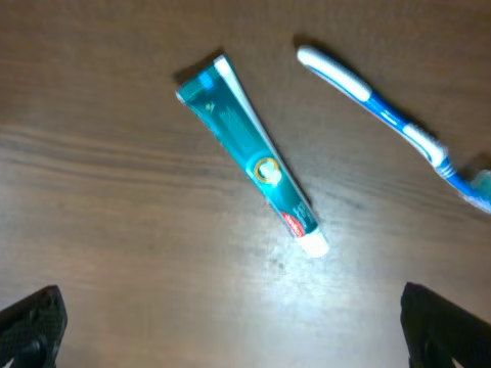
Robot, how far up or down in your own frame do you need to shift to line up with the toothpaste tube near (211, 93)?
The gripper's vertical error to the toothpaste tube near (211, 93), expressed in its own frame, is 3.8 cm up.

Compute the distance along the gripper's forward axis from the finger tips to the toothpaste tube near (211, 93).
The approach depth from the fingertips to the toothpaste tube near (211, 93) is about 12.4 cm.

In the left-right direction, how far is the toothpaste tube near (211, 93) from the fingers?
The side offset from the fingertips to the toothpaste tube near (211, 93) works out to 0.9 cm to the left.

